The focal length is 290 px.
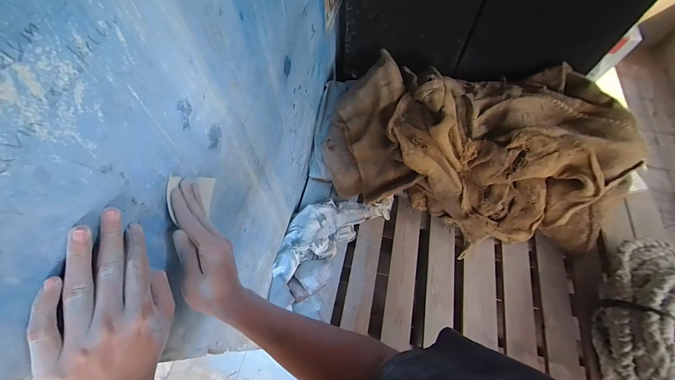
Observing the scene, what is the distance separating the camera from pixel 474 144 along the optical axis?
81.8 centimetres

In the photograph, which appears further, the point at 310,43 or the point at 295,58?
the point at 310,43

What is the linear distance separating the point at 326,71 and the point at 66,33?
0.871m

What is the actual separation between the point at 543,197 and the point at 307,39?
0.774 metres

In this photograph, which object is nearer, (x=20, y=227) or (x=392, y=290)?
(x=20, y=227)

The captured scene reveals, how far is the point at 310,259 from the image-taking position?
0.907 m

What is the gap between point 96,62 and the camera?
233 millimetres

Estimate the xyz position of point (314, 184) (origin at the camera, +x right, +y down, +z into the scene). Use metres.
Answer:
(-0.082, -0.019, 1.035)

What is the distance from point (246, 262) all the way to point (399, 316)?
0.473 meters

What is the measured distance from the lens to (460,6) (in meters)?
0.853

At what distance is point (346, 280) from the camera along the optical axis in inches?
35.06

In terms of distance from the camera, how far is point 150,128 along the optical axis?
0.984ft

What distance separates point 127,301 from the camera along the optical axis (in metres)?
0.253

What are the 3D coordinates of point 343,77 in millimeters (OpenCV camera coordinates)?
(24, -465, 1178)

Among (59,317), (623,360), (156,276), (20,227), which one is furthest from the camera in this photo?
(623,360)

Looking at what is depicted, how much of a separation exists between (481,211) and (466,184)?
9.2cm

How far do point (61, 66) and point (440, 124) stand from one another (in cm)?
76.4

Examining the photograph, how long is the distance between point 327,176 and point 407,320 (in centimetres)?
51.8

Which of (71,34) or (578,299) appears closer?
(71,34)

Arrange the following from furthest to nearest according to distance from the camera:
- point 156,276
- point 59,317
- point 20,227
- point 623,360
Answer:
point 623,360
point 156,276
point 59,317
point 20,227

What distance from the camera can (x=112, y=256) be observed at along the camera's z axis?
0.254 meters

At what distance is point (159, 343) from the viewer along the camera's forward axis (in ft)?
0.944

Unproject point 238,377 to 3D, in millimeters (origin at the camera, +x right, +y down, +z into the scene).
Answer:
(-435, 828, 1258)
